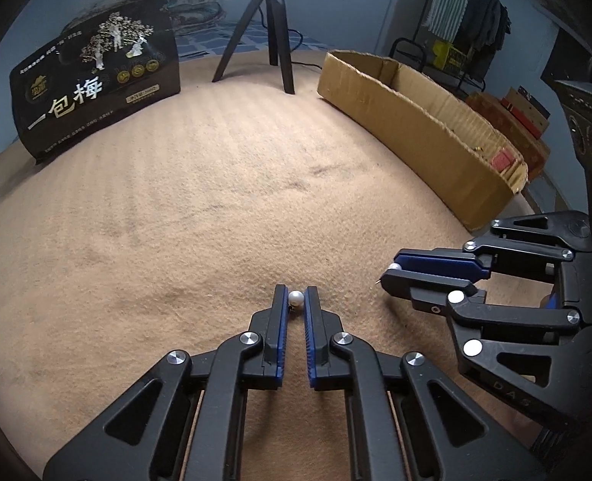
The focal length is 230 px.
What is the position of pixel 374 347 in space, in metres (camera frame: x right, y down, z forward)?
(0.045, 0.061, 0.118)

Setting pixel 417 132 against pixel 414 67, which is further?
pixel 414 67

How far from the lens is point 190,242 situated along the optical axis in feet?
0.446

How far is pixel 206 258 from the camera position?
0.132 meters

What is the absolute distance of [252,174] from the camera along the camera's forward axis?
0.173 meters

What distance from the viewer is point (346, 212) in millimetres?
165

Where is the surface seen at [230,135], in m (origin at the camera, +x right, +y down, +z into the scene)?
(-0.061, -0.098, 0.198)

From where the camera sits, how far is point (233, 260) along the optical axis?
0.440 feet

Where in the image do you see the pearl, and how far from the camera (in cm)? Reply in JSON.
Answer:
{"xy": [393, 266], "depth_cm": 13.2}

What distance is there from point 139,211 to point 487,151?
0.409 m

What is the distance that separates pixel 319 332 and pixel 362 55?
34.4 centimetres

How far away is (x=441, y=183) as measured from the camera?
18.3cm

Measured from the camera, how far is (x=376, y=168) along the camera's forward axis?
19.9cm

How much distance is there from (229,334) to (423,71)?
8.644ft

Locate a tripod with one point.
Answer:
(274, 42)

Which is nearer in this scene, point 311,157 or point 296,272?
point 296,272

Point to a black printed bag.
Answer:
[95,84]

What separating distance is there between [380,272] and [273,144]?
140mm

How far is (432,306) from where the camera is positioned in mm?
97

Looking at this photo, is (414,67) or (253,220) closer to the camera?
(253,220)
